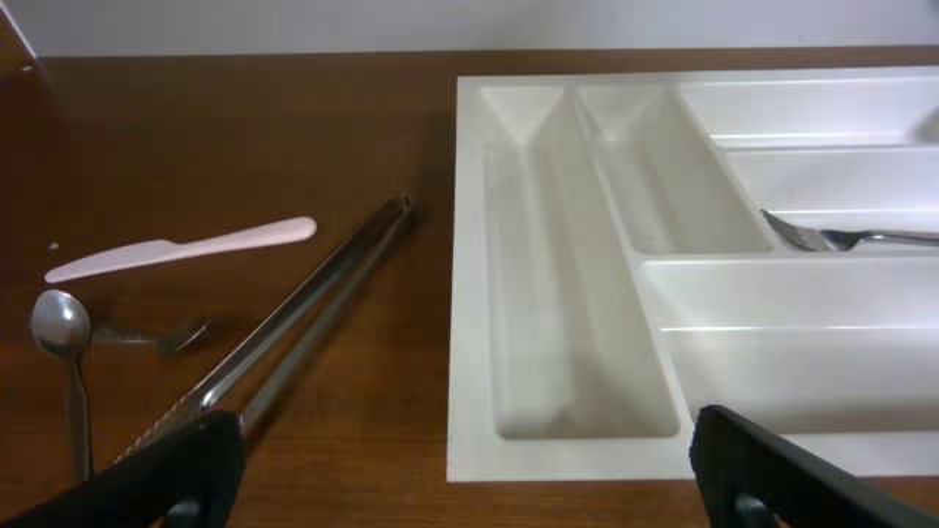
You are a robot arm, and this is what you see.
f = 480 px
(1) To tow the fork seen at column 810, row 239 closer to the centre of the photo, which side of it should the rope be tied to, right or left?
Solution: Left
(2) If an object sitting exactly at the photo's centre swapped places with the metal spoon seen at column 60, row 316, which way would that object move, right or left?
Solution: Left
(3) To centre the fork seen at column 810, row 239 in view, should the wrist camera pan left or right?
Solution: Right
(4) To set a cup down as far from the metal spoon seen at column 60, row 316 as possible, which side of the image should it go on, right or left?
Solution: Right
